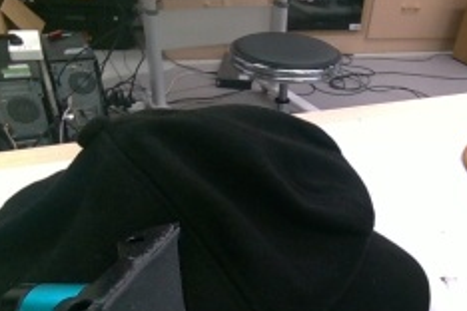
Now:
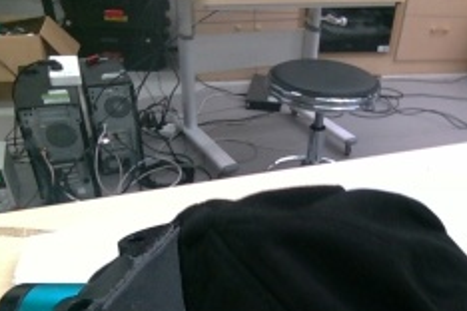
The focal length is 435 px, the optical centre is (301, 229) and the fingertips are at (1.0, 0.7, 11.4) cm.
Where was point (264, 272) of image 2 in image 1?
[139, 156]
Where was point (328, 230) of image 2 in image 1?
[198, 124]
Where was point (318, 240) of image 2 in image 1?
[188, 131]
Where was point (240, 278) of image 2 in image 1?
[119, 163]
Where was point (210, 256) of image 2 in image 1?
[98, 148]
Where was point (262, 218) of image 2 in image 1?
[144, 118]
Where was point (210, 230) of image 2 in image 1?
[101, 131]
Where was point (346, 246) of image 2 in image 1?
[213, 136]
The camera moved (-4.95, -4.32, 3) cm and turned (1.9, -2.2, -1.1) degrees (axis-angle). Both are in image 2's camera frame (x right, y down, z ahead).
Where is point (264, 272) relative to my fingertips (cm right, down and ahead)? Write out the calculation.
Match in image 1: (139, 156)
Lens distortion: small
With the camera's turn undone = (139, 156) rotated by (-1.9, 2.2, 1.1) degrees = (160, 169)
Shift in x = 160 − 264 = -104 px
Pixels from centre = 160 − 301 = -141 px
Depth = (focal length × move right − pixels from centre × move ahead) / shift = (435 × (-4.95) − (-141) × 3) / (-104) = (-2153.25 − (-423)) / (-104) = -1730.25 / (-104) = 16.6 cm
Right of the camera = (x − centre x) × depth / focal length = (264 − 301) × 16.6 / 435 = -1.4 cm
Down from the camera = (y − centre y) × depth / focal length = (272 − 229) × 16.6 / 435 = 1.6 cm
From the fingertips = (right, down, depth) − fingertips = (-1.4, 1.6, 16.6) − (1.0, 0.7, 11.4) = (-2.4, 0.9, 5.2) cm
Between the fingers? no
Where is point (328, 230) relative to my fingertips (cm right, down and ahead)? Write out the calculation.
Match in image 1: (198, 124)
Lens distortion: small
With the camera's turn undone = (198, 124) rotated by (-1.9, 2.2, 1.1) degrees = (218, 138)
Shift in x = 218 − 328 = -110 px
Pixels from centre = 218 − 301 = -83 px
Depth = (focal length × move right − pixels from centre × move ahead) / shift = (435 × (-4.95) − (-83) × 3) / (-110) = (-2153.25 − (-249)) / (-110) = -1904.25 / (-110) = 17.3 cm
Right of the camera = (x − centre x) × depth / focal length = (328 − 301) × 17.3 / 435 = 1.1 cm
Down from the camera = (y − centre y) × depth / focal length = (230 − 229) × 17.3 / 435 = 0.0 cm
From the fingertips = (right, down, depth) − fingertips = (1.1, 0.0, 17.3) − (1.0, 0.7, 11.4) = (0.1, -0.7, 5.9) cm
Between the fingers? no
